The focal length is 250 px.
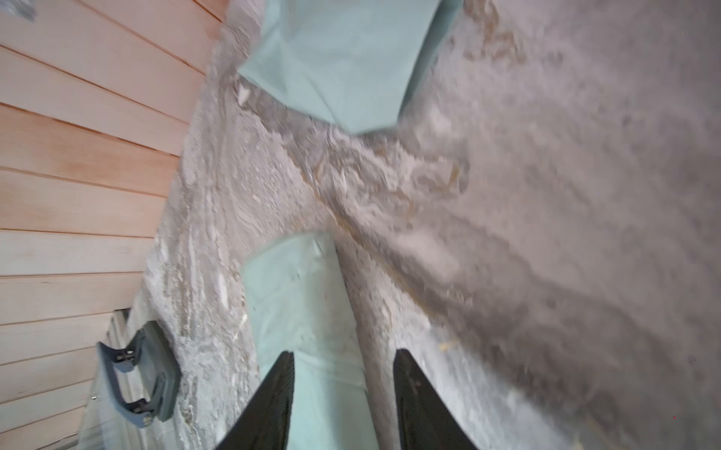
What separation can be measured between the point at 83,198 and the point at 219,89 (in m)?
0.221

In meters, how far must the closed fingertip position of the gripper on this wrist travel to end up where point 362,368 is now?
0.046

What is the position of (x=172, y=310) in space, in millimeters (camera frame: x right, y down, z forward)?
(-209, 98, 301)

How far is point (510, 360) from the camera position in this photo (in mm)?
104

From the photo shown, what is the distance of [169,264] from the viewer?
12.55 inches

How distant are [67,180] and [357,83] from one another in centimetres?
36.9

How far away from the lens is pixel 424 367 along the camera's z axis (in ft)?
0.407

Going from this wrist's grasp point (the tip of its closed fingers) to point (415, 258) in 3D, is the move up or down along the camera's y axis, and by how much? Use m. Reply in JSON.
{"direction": "up", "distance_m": 0.033}

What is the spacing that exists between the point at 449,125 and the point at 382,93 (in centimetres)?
3.9

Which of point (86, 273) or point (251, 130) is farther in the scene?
point (86, 273)

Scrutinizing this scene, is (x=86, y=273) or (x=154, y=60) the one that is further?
(x=86, y=273)

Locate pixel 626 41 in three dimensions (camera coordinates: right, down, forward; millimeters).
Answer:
(103, -62, 93)

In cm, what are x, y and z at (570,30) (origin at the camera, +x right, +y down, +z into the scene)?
(9.1, -7.3, 10.3)

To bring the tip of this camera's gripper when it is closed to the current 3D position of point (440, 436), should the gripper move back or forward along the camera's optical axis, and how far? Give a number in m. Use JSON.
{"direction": "back", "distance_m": 0.036}

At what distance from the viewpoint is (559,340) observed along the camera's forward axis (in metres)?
0.096

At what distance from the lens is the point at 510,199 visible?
11.0 cm

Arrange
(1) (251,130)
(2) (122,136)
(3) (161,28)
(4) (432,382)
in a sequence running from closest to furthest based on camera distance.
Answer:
(4) (432,382)
(1) (251,130)
(3) (161,28)
(2) (122,136)

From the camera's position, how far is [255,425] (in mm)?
62

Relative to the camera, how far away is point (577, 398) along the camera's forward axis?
92 millimetres

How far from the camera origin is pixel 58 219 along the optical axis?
1.022 feet

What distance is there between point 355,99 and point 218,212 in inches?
7.23

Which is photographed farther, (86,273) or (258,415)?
(86,273)

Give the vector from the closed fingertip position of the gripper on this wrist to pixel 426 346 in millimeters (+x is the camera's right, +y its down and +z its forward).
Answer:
(38, 7, 29)

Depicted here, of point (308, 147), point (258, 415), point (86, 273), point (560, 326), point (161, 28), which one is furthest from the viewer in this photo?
point (86, 273)

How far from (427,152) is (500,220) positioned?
4.8cm

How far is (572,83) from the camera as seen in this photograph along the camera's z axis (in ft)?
0.331

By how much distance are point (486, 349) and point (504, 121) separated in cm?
9.5
